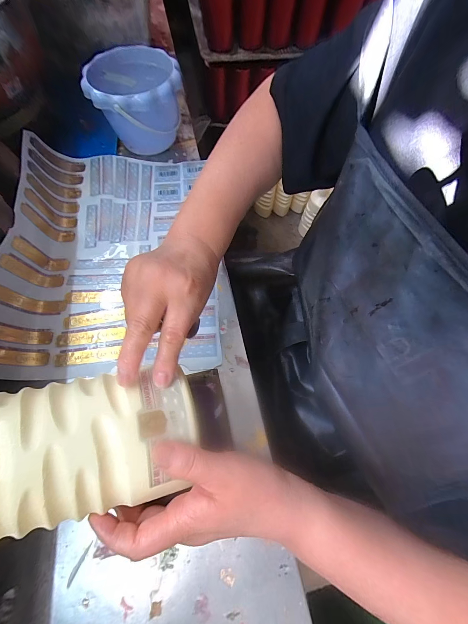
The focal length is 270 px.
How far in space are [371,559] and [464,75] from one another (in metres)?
0.31

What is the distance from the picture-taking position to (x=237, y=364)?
14.08 inches

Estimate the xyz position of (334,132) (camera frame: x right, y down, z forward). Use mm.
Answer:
(94, -169, 251)

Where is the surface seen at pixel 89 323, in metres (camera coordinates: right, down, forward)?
(-0.202, 0.016, 0.374)

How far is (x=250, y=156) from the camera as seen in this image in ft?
0.94

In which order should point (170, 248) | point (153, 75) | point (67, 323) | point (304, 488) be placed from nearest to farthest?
point (304, 488) < point (170, 248) < point (67, 323) < point (153, 75)

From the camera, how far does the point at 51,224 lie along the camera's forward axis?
424mm

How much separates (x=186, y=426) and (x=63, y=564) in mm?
230

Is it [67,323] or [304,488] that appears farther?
[67,323]

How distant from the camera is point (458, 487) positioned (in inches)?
6.53

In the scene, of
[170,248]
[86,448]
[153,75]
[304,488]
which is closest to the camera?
[86,448]

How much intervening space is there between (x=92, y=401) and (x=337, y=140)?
31.7 cm

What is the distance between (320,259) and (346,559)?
0.23 metres

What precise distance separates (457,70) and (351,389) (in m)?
0.20

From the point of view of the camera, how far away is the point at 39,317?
0.37 m

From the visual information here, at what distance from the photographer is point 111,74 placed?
0.46 m

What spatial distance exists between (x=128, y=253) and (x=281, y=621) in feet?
1.56

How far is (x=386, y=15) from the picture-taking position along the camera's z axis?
18.3 cm

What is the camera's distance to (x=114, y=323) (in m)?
0.37

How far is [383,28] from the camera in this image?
0.19m

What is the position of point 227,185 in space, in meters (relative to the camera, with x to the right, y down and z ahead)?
(-0.007, -0.135, 0.285)

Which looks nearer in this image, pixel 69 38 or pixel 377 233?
pixel 377 233
